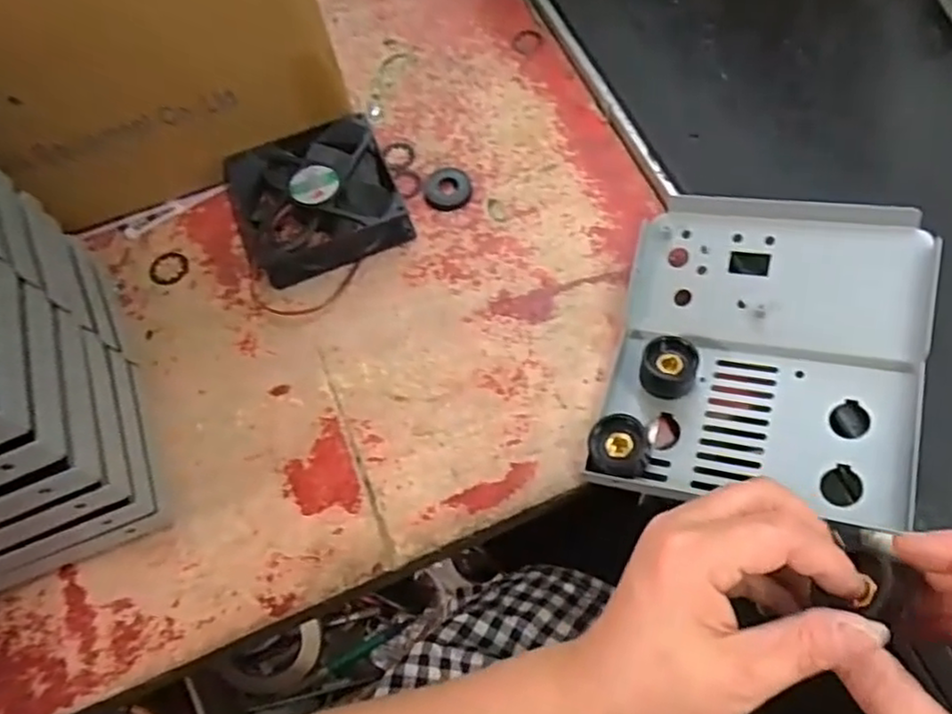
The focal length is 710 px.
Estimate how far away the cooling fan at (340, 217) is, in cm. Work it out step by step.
Edges: (239, 232), (391, 175)
Actual size ~ 9.9 cm
Size in the image = sqrt((391 - 239)**2 + (232 - 175)**2) = 162 px
Distance = focal length * actual size / size in the image = 710 * 9.9 / 162 = 43.4 cm
